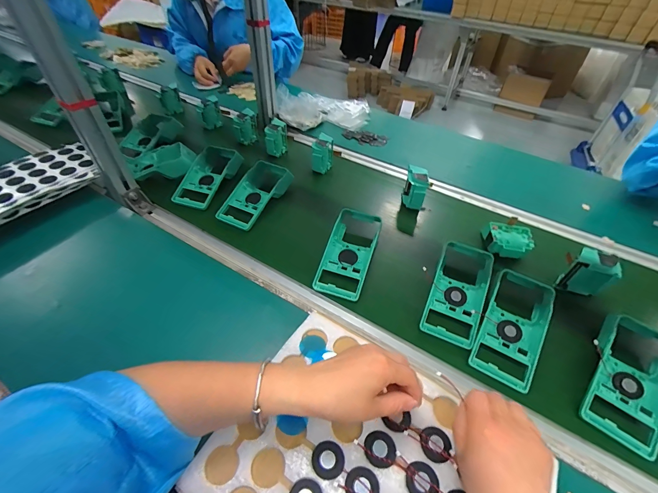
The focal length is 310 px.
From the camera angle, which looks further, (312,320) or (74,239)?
(74,239)

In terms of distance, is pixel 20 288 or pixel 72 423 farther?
pixel 20 288

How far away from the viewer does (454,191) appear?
29.43 inches

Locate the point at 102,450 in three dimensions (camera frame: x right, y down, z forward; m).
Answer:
(-0.185, 0.167, 0.256)

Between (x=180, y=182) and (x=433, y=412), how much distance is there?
67.9cm

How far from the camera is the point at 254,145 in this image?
3.108 ft

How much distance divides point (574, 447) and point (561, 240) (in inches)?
14.04

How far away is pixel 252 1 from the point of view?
2.431ft

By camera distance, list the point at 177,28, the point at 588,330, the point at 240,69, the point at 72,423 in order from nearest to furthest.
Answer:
1. the point at 72,423
2. the point at 588,330
3. the point at 240,69
4. the point at 177,28

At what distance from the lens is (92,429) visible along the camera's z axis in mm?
265

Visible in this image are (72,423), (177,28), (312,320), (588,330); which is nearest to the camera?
(72,423)

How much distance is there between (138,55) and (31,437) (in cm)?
173.8

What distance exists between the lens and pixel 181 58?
1.397 m

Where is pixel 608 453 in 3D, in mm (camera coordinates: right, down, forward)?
(352, 261, 395)

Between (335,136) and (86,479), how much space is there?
903 mm

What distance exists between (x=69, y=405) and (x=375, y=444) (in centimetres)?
29.3

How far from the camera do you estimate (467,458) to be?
284 millimetres

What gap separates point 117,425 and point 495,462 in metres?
0.330

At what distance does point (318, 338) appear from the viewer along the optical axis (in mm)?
432

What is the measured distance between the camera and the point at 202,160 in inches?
30.50

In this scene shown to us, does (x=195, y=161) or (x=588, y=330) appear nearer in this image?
(x=588, y=330)

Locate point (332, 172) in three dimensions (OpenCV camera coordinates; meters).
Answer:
(0.008, -0.201, 0.847)

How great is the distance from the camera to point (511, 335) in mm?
473
